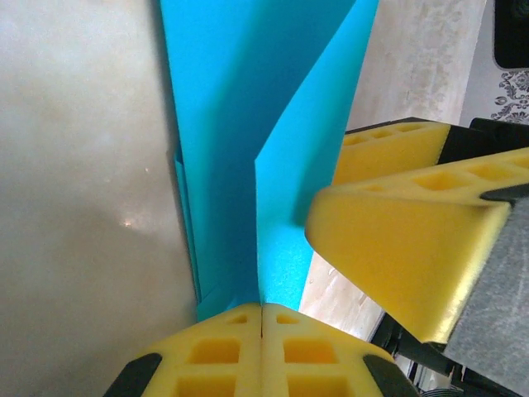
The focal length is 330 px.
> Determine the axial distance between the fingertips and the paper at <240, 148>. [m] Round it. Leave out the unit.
0.01
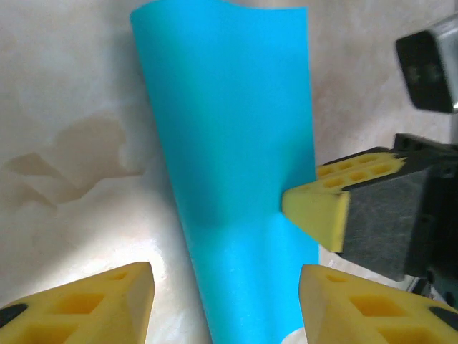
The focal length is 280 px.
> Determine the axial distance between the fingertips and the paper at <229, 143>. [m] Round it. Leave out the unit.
0.05
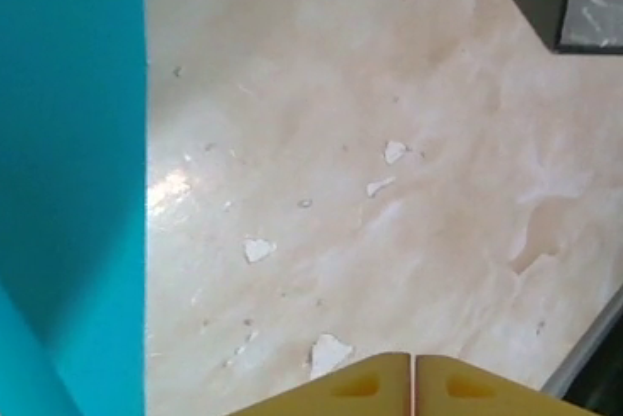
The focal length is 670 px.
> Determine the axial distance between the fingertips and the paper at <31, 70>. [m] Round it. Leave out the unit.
0.03
